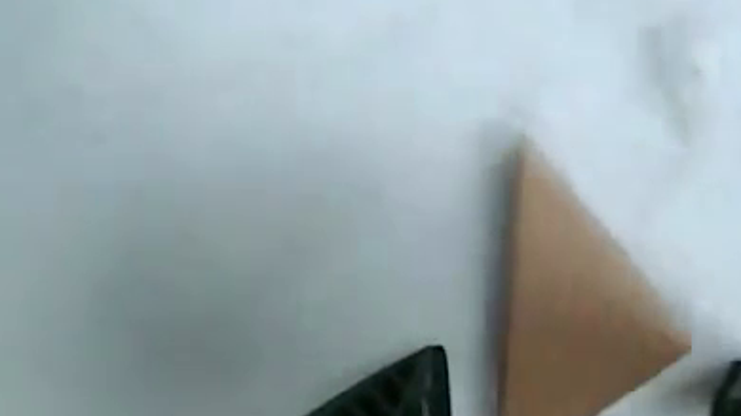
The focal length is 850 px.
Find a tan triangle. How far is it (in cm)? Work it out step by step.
Pixel: (589, 333)
Edges: (507, 313), (676, 325)
Apparent span = sqrt((676 - 507)**2 + (325 - 313)**2) = 169 px
Actual span ~ 2.4 cm
Distance from the camera = focal length * actual span / apparent span = 850 * 2.4 / 169 = 12.1 cm
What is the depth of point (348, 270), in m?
0.122
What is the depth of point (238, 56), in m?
0.111
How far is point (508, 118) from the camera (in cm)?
11.3
